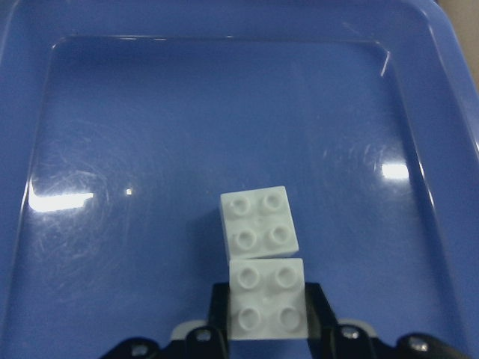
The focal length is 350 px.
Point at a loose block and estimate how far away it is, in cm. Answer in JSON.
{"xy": [258, 222], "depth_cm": 16.1}
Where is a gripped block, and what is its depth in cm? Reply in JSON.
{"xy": [267, 299], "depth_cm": 14.3}
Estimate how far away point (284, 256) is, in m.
0.16
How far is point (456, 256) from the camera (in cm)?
17.8
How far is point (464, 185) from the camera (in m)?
0.18
